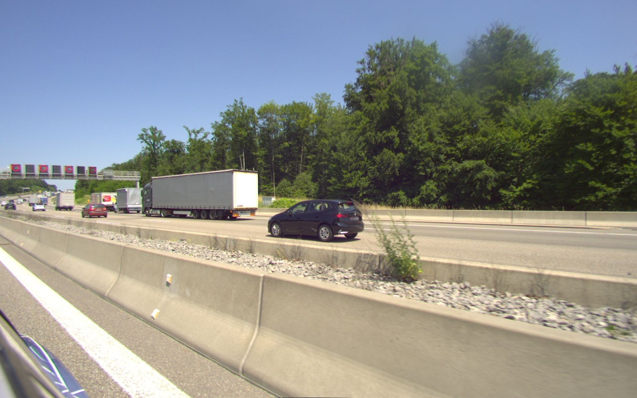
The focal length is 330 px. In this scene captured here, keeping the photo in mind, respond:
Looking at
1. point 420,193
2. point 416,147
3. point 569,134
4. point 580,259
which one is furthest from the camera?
point 420,193

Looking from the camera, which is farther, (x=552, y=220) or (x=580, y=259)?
(x=552, y=220)

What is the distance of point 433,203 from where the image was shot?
4093 cm

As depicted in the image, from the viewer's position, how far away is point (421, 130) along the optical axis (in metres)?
40.7

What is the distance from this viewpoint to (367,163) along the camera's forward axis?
4351 centimetres

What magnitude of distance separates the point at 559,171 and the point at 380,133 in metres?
20.6

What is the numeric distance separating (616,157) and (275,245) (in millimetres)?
32441

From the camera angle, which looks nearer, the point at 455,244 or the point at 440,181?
the point at 455,244

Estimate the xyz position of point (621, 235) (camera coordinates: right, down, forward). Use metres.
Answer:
(12.77, 1.51, 13.72)

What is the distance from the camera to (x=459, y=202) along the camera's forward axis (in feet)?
132

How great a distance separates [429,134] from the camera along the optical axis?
41539 millimetres

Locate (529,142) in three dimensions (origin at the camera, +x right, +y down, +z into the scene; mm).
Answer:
(23139, -5781, 35442)

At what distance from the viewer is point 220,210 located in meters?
27.2

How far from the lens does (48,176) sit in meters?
61.6

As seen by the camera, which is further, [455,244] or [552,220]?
[552,220]

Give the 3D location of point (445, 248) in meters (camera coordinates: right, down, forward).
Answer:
(4.03, 1.52, 10.15)

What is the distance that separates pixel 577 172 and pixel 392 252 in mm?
30281

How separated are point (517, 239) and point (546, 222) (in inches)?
348

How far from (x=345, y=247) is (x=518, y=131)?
110 ft

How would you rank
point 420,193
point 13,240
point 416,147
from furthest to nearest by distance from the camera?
point 420,193 > point 416,147 > point 13,240

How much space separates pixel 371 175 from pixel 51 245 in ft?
125

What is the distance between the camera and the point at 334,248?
1065 cm

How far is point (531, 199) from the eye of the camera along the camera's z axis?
122 feet
